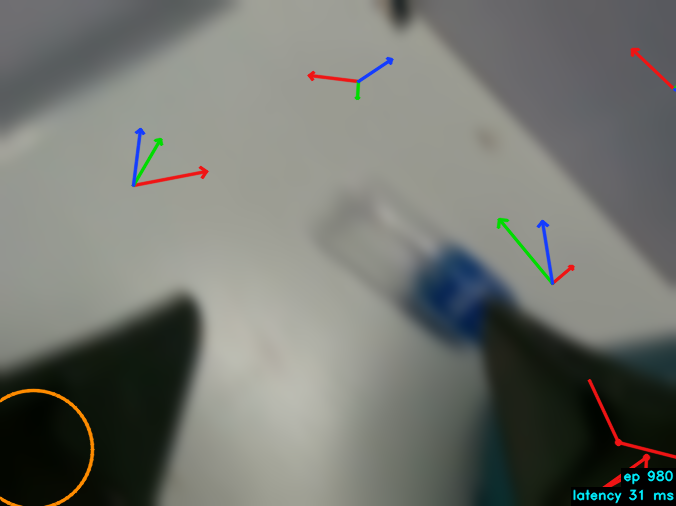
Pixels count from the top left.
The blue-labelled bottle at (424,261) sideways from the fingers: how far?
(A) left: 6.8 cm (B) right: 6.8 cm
(B)
